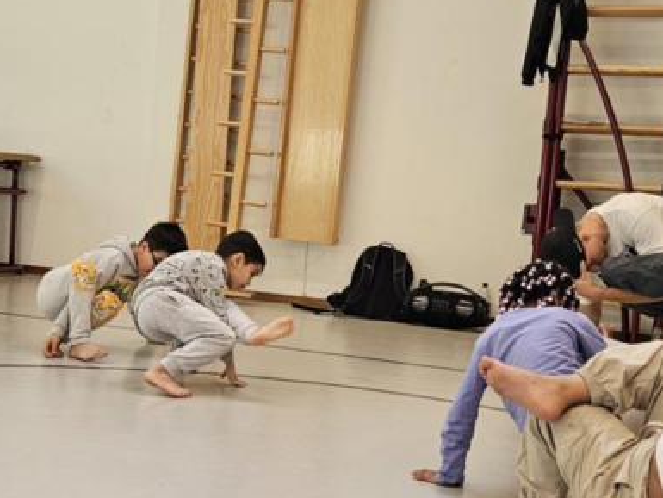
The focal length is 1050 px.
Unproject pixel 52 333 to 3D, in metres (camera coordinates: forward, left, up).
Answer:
(3.89, 1.04, -0.32)

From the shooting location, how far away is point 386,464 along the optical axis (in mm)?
2687

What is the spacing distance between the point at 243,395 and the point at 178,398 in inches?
10.0

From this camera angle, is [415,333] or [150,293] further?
[415,333]

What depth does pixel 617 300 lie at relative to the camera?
3.93 m

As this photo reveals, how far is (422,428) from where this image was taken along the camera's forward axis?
3187 millimetres

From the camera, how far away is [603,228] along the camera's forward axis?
164 inches

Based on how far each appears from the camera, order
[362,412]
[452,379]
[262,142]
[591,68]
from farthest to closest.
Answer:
[262,142]
[591,68]
[452,379]
[362,412]

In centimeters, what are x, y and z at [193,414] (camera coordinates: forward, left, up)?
(311, 41, -49)

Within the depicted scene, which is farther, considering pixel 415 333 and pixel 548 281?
pixel 415 333

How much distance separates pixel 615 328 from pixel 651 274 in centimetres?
206

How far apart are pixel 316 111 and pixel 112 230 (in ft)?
5.26

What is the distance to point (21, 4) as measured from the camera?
7073mm

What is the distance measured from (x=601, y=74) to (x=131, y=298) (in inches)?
124

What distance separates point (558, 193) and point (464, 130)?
741 millimetres

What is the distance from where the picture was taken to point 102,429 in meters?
2.80

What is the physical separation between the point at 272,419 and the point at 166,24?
4154 millimetres

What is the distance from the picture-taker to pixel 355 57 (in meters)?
6.35

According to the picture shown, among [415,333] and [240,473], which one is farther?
[415,333]

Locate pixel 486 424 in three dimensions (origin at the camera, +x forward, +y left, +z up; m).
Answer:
(3.34, -0.49, -0.56)

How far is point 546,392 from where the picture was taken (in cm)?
201

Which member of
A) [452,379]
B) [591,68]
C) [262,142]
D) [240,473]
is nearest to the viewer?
[240,473]

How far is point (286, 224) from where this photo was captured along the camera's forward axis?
21.0ft
